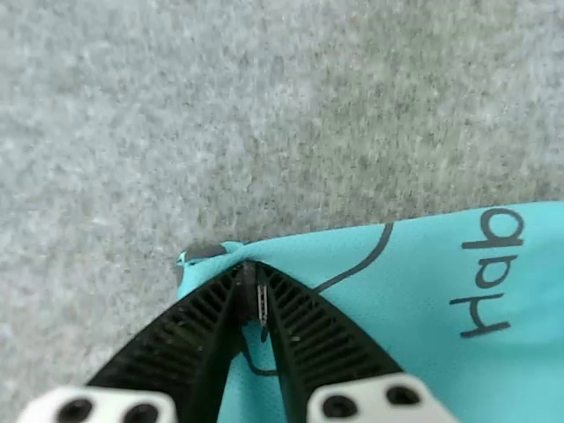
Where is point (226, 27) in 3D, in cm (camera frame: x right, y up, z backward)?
(-1.3, 5.1, -11.6)

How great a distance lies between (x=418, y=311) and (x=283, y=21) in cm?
9.6

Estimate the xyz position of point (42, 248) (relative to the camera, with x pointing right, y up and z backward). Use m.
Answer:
(-0.063, -0.012, -0.111)

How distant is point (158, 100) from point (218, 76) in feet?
0.061

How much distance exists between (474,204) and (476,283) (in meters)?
0.025

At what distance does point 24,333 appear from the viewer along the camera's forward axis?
0.364 feet

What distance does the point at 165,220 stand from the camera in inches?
4.52

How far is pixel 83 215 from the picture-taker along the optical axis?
0.367ft

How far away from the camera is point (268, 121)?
0.389 ft

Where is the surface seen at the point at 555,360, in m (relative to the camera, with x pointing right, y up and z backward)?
(0.091, -0.049, -0.128)

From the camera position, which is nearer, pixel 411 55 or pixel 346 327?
pixel 346 327

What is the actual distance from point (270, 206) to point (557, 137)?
9.8cm

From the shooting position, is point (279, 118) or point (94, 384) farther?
point (279, 118)

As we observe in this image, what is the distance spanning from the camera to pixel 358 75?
12.2cm

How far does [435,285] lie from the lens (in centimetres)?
12.5

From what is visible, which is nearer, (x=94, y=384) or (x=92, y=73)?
(x=94, y=384)

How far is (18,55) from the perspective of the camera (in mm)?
109

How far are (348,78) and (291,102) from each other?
0.019 meters

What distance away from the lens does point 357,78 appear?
12.2cm

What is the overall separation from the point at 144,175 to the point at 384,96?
0.247ft

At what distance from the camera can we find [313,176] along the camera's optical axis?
121 mm
